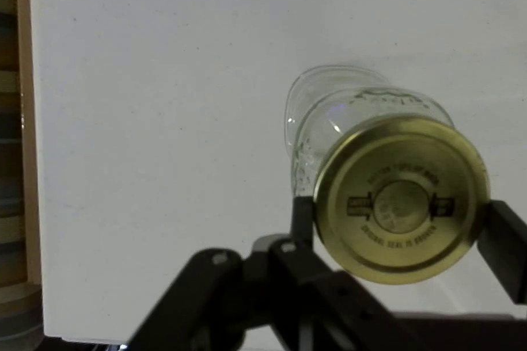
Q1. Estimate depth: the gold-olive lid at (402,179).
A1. Approximately 15.5cm.

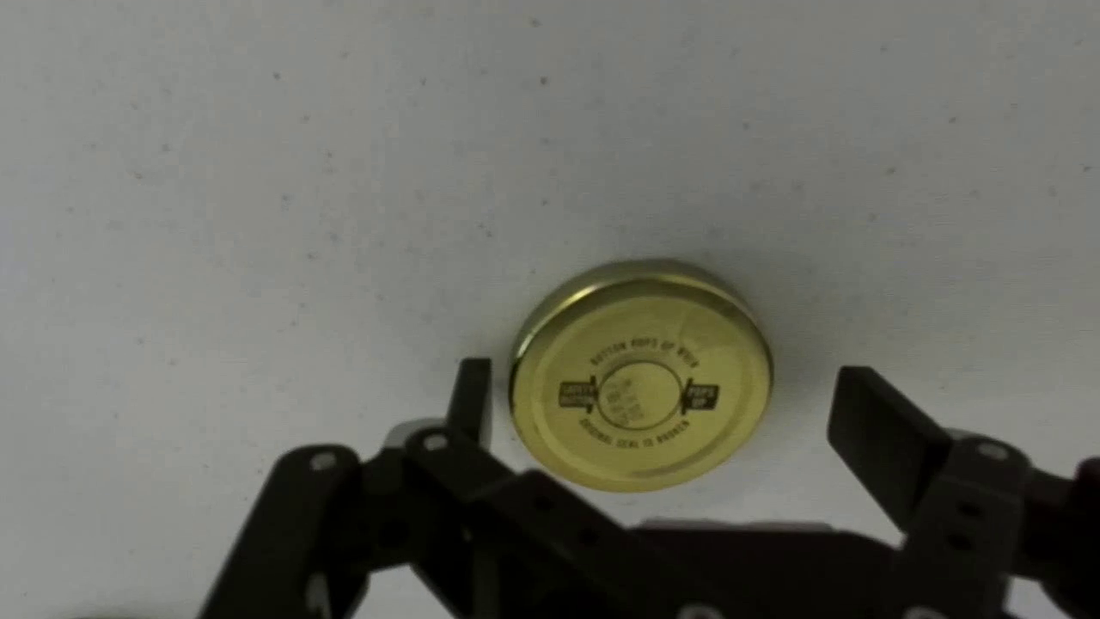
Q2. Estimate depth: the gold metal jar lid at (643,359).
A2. Approximately 15.2cm.

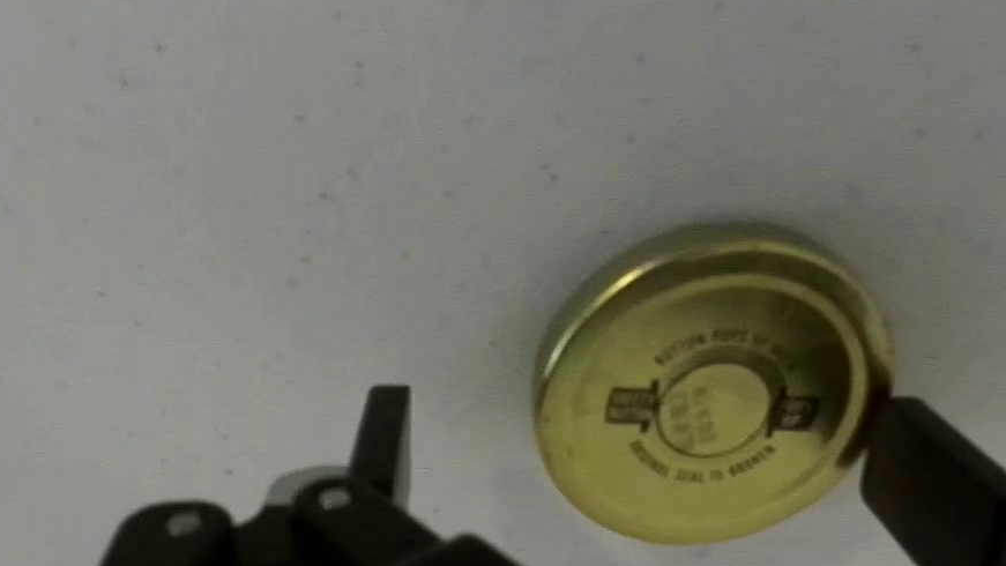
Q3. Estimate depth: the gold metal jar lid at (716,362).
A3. Approximately 15.6cm.

